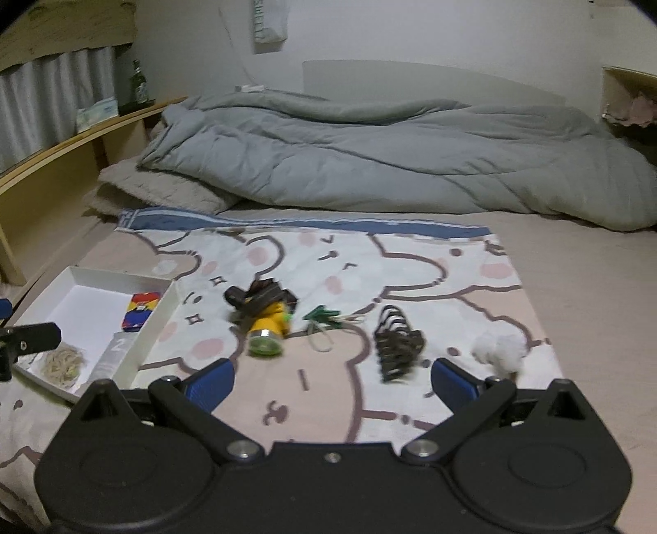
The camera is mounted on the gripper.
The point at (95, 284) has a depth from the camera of 51.5 centimetres.
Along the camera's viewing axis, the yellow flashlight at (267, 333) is 39.8 centimetres out.
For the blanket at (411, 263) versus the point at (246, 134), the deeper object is the point at (246, 134).
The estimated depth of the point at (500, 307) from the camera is 46.1 centimetres.
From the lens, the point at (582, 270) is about 54.4 centimetres away.
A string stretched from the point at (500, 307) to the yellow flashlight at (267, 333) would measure 37.3 centimetres.
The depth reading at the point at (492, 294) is 48.8 centimetres.
